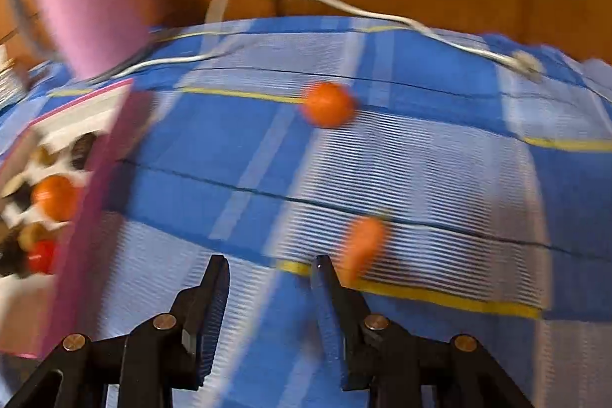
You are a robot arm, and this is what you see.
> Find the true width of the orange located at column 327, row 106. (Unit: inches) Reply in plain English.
The width across the orange located at column 327, row 106 works out to 1.7 inches.
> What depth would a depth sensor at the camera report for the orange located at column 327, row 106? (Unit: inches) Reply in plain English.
In this image, the depth of the orange located at column 327, row 106 is roughly 8.9 inches.
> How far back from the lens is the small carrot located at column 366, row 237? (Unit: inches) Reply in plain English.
The z-distance from the camera to the small carrot located at column 366, row 237 is 6.0 inches.
